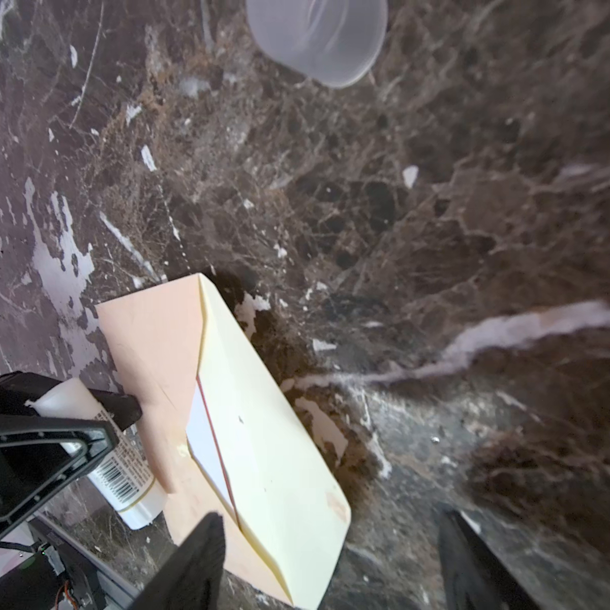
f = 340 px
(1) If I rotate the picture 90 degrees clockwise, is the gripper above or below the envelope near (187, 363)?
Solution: below
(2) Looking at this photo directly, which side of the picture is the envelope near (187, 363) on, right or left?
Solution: left
